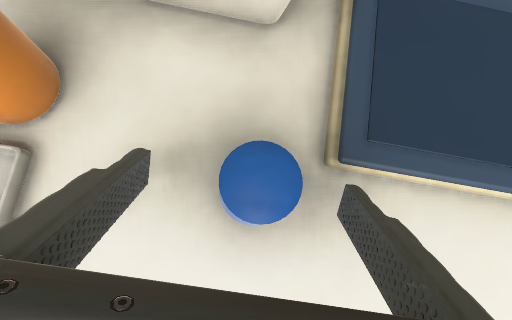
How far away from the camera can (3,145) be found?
0.20 meters

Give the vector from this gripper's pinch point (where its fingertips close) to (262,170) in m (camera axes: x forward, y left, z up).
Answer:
(-0.037, -0.009, 0.010)

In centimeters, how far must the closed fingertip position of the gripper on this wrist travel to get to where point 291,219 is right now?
4.7

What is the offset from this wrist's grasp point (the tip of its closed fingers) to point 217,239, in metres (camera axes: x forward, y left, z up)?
(0.012, 0.021, -0.040)

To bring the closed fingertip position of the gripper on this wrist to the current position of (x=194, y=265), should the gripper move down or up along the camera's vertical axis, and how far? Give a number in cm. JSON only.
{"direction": "down", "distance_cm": 5.7}

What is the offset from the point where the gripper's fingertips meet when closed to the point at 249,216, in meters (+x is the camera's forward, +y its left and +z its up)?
(-0.039, -0.002, -0.015)

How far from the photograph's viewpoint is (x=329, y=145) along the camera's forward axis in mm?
230

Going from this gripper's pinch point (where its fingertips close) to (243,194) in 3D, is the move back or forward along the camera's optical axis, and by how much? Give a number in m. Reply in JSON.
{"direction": "back", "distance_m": 0.041}

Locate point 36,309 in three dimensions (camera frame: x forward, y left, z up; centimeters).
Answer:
(6.0, 4.3, -2.9)

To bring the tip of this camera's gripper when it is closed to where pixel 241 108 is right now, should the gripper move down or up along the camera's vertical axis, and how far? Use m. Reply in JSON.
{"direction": "up", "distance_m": 0.056}

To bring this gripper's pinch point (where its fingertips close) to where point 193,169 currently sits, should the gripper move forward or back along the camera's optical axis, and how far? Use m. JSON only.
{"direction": "forward", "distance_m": 0.021}

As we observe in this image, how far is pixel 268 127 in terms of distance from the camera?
0.24 metres

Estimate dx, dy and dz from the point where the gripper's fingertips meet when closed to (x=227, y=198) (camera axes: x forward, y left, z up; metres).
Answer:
(-0.037, 0.010, -0.005)

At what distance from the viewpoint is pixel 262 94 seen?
247 millimetres

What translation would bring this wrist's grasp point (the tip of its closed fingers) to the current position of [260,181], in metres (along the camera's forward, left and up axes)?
(-0.039, -0.008, 0.004)

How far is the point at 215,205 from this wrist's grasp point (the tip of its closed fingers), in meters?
0.03

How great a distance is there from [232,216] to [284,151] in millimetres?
55

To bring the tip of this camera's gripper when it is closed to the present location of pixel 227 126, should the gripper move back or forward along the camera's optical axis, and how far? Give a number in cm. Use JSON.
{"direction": "forward", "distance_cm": 3.0}

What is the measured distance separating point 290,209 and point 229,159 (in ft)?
0.14

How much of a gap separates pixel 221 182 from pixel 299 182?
4.4 cm
